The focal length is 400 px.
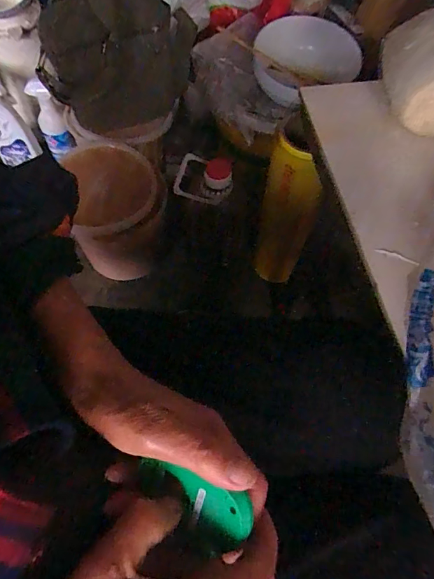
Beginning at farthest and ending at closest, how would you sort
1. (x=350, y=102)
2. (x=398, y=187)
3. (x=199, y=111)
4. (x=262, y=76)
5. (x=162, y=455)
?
1. (x=199, y=111)
2. (x=262, y=76)
3. (x=350, y=102)
4. (x=398, y=187)
5. (x=162, y=455)

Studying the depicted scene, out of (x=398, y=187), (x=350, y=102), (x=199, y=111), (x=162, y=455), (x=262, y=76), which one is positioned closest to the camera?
(x=162, y=455)

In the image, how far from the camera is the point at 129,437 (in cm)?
21.5

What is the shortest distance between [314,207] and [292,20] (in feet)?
1.154

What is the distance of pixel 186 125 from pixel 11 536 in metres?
0.759

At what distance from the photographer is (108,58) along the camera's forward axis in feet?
2.327

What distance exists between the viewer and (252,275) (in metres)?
0.763

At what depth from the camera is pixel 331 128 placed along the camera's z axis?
1.645 feet

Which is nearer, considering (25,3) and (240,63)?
(240,63)

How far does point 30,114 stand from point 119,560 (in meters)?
0.947

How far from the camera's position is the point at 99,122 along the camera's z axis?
0.817 m

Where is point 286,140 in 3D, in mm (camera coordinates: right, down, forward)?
(95, -203, 550)

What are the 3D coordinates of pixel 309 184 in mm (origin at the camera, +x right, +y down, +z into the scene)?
(136, -154, 591)

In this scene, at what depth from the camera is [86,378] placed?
231 mm

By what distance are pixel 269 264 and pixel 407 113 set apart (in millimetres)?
355

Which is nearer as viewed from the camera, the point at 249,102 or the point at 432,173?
the point at 432,173

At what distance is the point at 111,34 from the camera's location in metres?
0.689

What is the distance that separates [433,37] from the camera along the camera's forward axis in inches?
16.47

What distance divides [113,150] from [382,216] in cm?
55.9

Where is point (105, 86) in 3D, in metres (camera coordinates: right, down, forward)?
(-0.210, -0.383, 0.756)

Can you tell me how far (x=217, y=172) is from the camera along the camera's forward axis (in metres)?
0.686

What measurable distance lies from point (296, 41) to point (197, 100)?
0.650 ft

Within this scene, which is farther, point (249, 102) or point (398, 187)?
point (249, 102)
